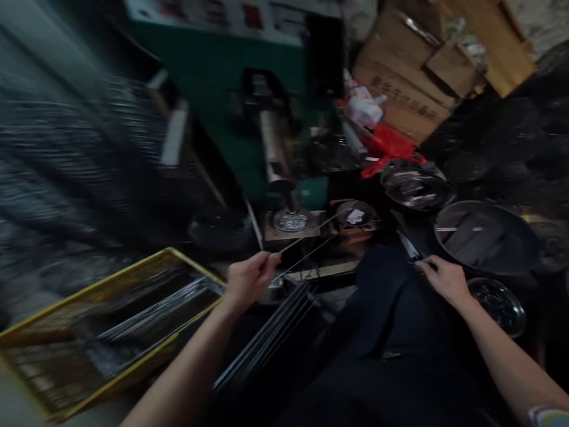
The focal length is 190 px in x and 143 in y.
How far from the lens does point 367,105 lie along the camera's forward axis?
1.844ft

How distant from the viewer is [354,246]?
0.999 metres

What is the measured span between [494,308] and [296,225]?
0.881 metres

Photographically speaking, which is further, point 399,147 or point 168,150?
point 399,147

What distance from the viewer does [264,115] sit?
18.44 inches

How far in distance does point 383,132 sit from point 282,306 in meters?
0.973

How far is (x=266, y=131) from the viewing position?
1.376 feet

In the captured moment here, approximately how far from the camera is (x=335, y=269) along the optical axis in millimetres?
916

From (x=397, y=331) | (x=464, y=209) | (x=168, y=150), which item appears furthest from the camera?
(x=464, y=209)

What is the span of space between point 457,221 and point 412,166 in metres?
0.507

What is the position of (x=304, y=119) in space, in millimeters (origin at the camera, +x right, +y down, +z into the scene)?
(55, -347, 538)

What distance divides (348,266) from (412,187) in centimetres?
61.9

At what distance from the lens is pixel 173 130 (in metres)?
0.509

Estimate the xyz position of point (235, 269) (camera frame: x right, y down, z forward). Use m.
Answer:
(-0.072, 0.122, 0.362)

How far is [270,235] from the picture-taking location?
101.8 cm

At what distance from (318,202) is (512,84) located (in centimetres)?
129.4

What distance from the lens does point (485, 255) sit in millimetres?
500

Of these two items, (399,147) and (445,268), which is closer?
(445,268)

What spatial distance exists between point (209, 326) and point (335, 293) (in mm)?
737

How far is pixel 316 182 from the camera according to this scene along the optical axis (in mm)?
853

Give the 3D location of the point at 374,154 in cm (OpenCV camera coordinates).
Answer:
(40.8, -37.9, 80.5)

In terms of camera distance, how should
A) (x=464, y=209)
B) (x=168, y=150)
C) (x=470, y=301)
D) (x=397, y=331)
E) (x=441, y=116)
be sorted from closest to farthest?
(x=470, y=301) < (x=397, y=331) < (x=168, y=150) < (x=464, y=209) < (x=441, y=116)

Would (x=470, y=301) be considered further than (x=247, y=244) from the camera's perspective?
No
